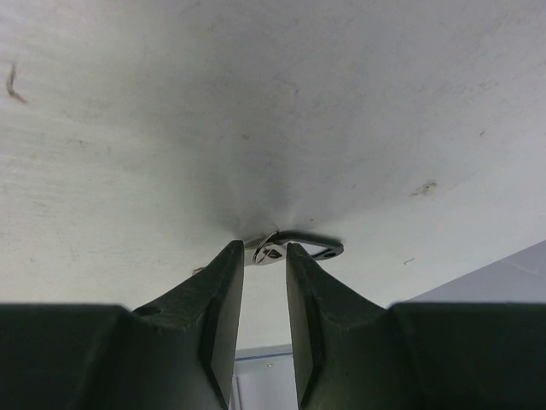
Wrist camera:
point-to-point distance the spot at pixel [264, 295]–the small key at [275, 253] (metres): 0.08
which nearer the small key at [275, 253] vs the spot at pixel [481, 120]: spot at pixel [481, 120]
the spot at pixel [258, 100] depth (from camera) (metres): 0.09
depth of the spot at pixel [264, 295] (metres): 0.24
